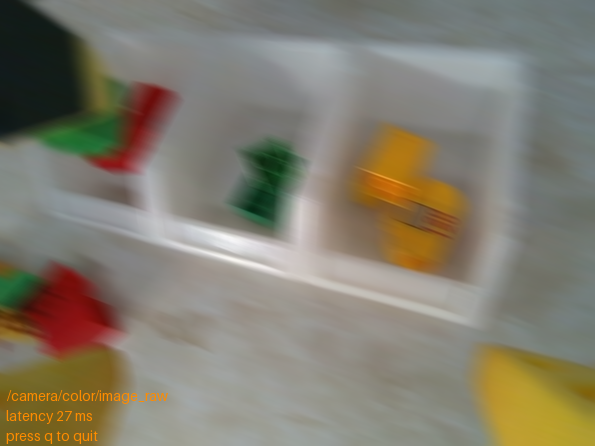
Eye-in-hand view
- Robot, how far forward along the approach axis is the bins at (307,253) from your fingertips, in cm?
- The fingertips would draw level with the bins at (307,253) after a forward move of 14.5 centimeters.
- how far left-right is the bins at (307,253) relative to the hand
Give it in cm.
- The sideways correction needed to align the end effector with the bins at (307,253) is 0.6 centimeters to the right.
